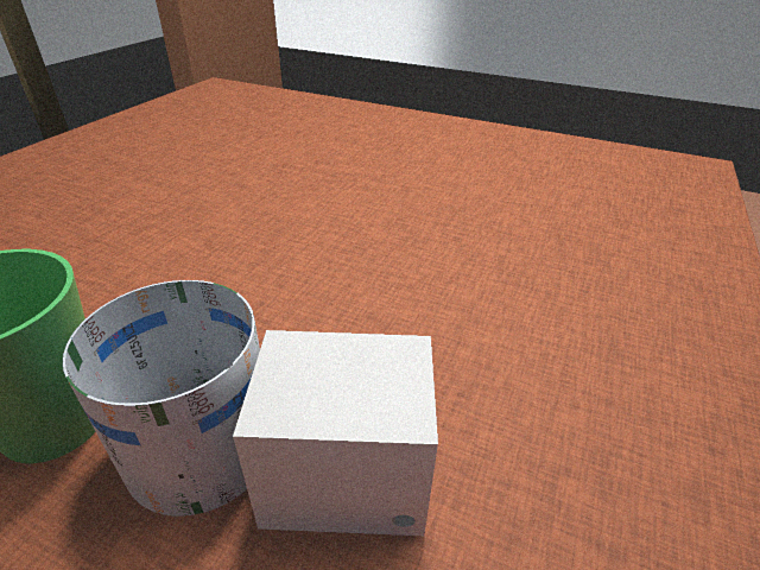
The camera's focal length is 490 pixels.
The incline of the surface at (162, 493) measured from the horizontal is 90 deg.
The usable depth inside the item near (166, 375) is 85 mm.
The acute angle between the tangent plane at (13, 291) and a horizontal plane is 83 deg.
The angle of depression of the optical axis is 38 deg.
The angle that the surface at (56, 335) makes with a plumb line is 7 deg.
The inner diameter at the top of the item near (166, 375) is 87 mm.
